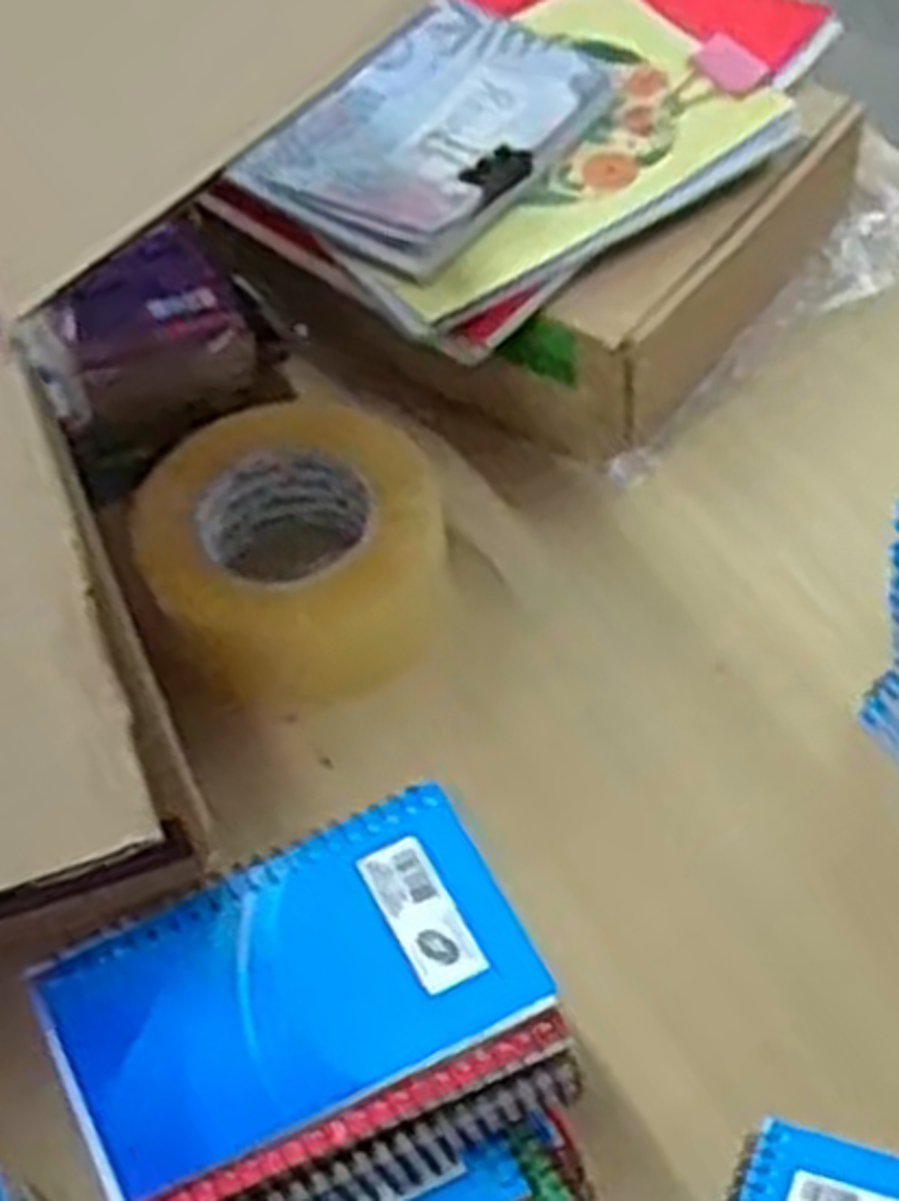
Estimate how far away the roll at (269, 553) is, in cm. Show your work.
Edge pixels: (128, 553), (449, 553)
Actual span ≈ 14.0 cm
Span in pixels = 449 - 128 = 321 px
Focal length ≈ 1720 px
Distance from the camera = focal length · actual span / span in pixels = 1720 · 14.0 / 321 = 75.0 cm
